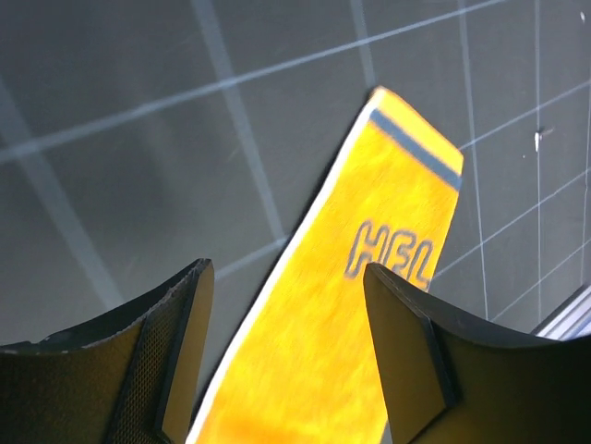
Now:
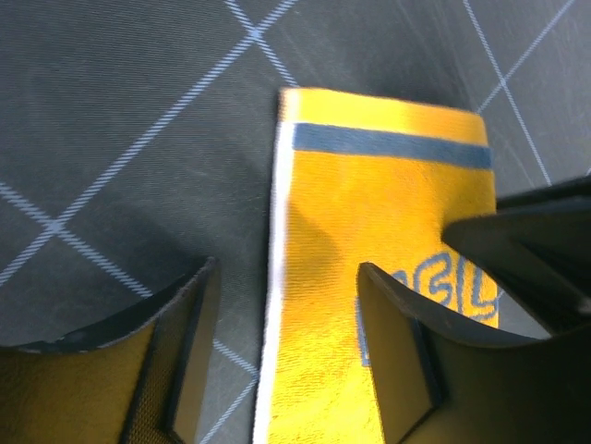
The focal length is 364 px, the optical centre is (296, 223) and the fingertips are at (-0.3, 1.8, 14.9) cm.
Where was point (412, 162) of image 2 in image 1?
[420, 164]
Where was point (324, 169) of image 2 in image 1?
[375, 139]
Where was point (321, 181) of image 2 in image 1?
[369, 147]
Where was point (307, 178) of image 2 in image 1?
[364, 141]
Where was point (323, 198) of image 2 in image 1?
[365, 158]
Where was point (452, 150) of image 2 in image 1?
[442, 168]
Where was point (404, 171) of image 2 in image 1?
[413, 166]
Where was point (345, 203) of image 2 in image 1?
[375, 167]
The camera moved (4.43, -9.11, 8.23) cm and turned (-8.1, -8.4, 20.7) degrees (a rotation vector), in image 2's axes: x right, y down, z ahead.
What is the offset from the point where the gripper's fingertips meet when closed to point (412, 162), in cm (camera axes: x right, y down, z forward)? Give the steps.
Same point in image 1: (420, 164)
Lens distortion: small
With the camera's turn undone = (420, 164) rotated by (8.1, 8.4, -20.7) degrees = (446, 50)
Disparity in y = 50 - 162 = -112 px
Pixels from centre = 50 - 223 = -173 px
Depth = (focal length * move down - pixels from centre * move ahead) / disparity = (364 * (-9.11) - (-173) * 8.23) / (-112) = (-3316.04 - (-1423.79)) / (-112) = -1892.25 / (-112) = 16.9 cm
Right of the camera = (x - centre x) * depth / focal length = (412 - 296) * 16.9 / 364 = 5.4 cm
Down from the camera = (y - centre y) * depth / focal length = (162 - 223) * 16.9 / 364 = -2.8 cm
Offset = (right, down, depth) - fingertips = (5.4, -2.8, 16.9) - (-0.3, 1.8, 14.9) = (5.7, -4.6, 2.0) cm
Between the fingers? no
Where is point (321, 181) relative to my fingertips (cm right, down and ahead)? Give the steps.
Same point in image 1: (369, 147)
Lens distortion: small
With the camera's turn undone = (369, 147) rotated by (8.1, 8.4, -20.7) degrees = (386, 55)
Disparity in y = 55 - 181 = -126 px
Pixels from centre = 55 - 223 = -168 px
Depth = (focal length * move down - pixels from centre * move ahead) / disparity = (364 * (-9.11) - (-168) * 8.23) / (-126) = (-3316.04 - (-1382.64)) / (-126) = -1933.4 / (-126) = 15.3 cm
Right of the camera = (x - centre x) * depth / focal length = (321 - 296) * 15.3 / 364 = 1.1 cm
Down from the camera = (y - centre y) * depth / focal length = (181 - 223) * 15.3 / 364 = -1.8 cm
Offset = (right, down, depth) - fingertips = (1.1, -1.8, 15.3) - (-0.3, 1.8, 14.9) = (1.4, -3.6, 0.4) cm
Between the fingers? no
